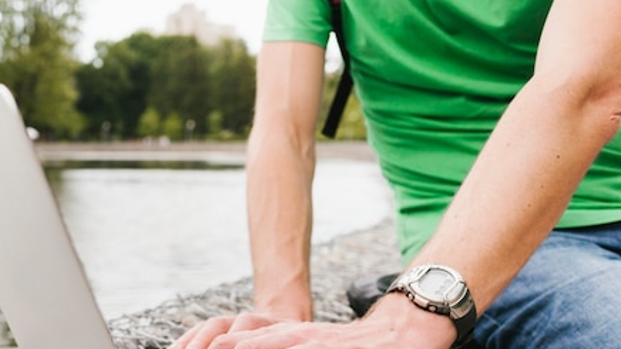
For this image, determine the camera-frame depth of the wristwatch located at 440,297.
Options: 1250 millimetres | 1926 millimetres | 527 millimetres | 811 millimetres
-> 811 millimetres
